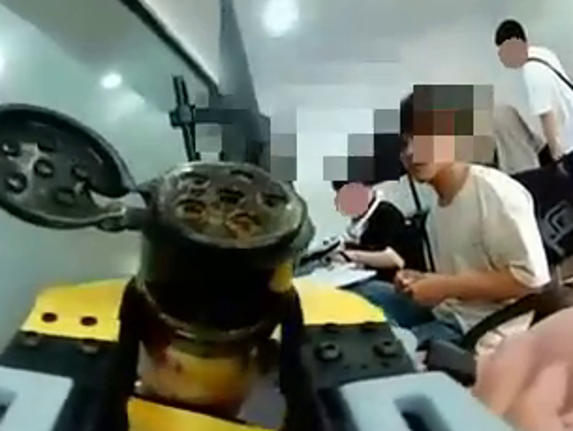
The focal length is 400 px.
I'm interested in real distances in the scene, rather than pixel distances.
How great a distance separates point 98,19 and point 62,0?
26.0 cm

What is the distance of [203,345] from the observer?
8.9 cm

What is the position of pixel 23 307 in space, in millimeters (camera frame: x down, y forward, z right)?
(238, 719, -547)

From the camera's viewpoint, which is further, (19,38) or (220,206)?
(19,38)

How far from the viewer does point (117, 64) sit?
1.408m

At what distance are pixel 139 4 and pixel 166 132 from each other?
0.670 metres

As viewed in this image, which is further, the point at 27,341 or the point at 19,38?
the point at 19,38

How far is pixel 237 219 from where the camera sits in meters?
0.086

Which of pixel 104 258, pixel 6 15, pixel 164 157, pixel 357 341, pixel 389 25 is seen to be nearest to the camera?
pixel 357 341

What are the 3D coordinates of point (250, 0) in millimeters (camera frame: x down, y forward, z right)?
(-1184, 1982, -168)

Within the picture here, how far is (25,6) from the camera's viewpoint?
2.747ft

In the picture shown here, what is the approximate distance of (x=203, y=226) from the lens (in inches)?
3.23

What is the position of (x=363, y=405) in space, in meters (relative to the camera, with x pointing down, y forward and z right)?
(0.035, 0.065, 0.015)

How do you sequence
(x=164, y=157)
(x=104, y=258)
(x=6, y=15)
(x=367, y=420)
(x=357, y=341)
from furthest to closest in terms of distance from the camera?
1. (x=164, y=157)
2. (x=104, y=258)
3. (x=6, y=15)
4. (x=357, y=341)
5. (x=367, y=420)

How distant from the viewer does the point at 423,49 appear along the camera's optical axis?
2.987 m

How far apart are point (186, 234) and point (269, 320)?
0.103 feet

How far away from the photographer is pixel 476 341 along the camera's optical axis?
37.48 inches

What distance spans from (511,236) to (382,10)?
84.78 inches

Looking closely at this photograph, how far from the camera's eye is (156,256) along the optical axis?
0.085 m

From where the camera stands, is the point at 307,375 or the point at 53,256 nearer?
the point at 307,375

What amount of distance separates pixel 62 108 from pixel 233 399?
1145 mm

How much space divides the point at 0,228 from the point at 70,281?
262 millimetres

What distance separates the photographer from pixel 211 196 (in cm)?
8.9
